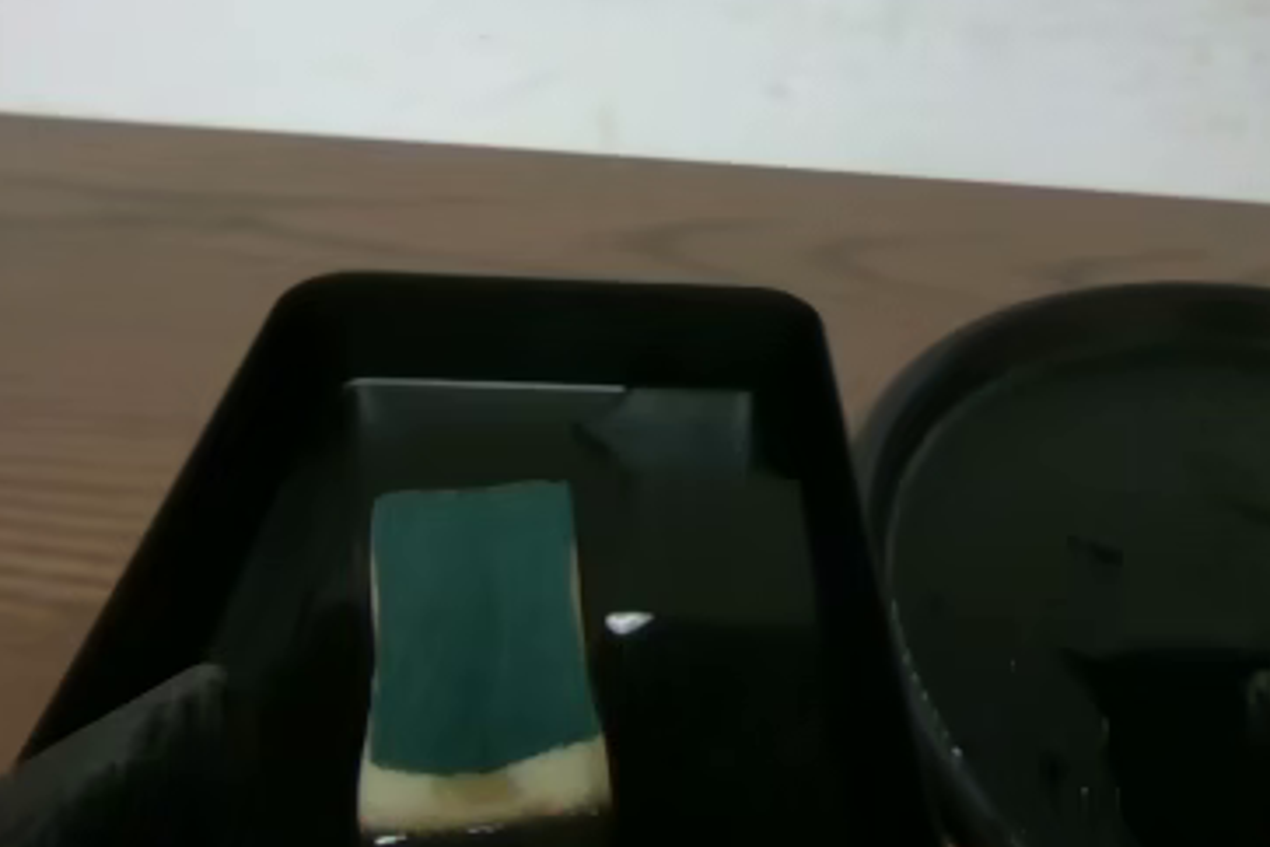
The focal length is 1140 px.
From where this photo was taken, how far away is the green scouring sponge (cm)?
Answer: 25.3 cm
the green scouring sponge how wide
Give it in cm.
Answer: 4.8 cm
